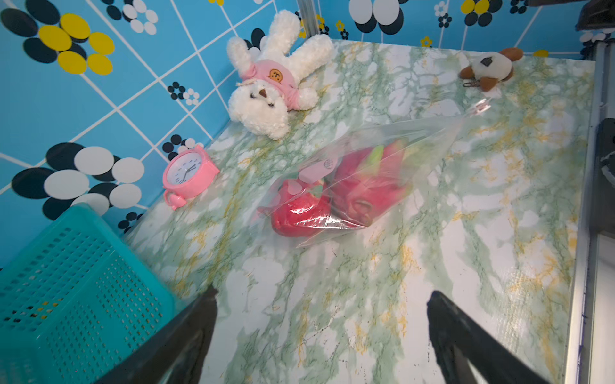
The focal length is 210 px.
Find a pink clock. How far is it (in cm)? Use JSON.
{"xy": [191, 172], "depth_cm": 48.8}
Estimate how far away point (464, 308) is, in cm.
27.6
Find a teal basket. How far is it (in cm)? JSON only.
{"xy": [86, 304], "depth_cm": 40.6}
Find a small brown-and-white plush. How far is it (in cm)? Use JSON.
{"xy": [490, 68], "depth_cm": 43.8}
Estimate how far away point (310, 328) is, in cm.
30.4
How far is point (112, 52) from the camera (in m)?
0.396
